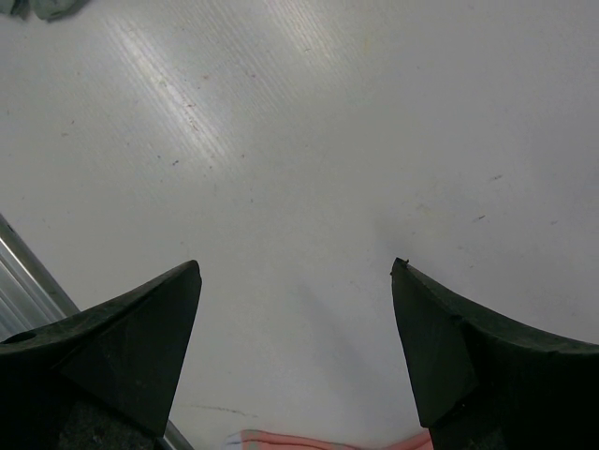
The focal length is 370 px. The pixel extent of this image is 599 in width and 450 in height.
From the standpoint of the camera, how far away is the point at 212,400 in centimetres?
37.7

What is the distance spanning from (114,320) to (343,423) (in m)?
0.339

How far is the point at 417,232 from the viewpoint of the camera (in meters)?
0.319

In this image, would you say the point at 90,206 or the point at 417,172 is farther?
the point at 90,206

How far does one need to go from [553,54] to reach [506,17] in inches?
1.82

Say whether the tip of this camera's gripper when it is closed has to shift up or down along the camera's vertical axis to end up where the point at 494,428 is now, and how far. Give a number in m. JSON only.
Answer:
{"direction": "down", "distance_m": 0.021}

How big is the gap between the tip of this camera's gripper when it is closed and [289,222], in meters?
0.183

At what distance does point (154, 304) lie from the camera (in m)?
0.107

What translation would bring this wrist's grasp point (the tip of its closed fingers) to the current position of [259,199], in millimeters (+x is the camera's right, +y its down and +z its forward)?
(-37, -40, 180)

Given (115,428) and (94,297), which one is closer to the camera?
(115,428)

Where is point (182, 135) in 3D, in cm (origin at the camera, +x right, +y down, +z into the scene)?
(-11.0, -7.8, 32.6)

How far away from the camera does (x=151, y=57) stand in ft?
1.033

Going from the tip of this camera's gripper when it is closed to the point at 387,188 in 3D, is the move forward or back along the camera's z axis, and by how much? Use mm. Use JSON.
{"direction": "forward", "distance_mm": 166}

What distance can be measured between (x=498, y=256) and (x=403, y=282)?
9.00 inches

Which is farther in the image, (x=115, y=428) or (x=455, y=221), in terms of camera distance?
(x=455, y=221)

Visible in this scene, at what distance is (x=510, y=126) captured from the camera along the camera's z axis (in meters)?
0.293

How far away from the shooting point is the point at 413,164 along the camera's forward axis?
1.011 feet

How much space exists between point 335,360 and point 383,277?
0.095 metres

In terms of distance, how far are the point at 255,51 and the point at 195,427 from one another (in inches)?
14.81

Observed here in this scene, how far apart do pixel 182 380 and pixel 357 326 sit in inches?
7.46

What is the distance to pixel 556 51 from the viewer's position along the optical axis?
279 millimetres

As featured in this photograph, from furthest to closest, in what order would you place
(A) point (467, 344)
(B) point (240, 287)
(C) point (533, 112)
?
(B) point (240, 287)
(C) point (533, 112)
(A) point (467, 344)

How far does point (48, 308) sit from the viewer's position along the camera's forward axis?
0.377m

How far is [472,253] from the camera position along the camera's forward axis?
31.8 cm

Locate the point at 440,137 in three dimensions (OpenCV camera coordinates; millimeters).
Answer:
(109, -70, 301)

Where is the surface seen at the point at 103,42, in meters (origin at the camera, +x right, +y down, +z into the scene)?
(-0.177, -0.157, 0.317)

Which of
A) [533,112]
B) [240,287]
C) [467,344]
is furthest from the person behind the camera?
[240,287]
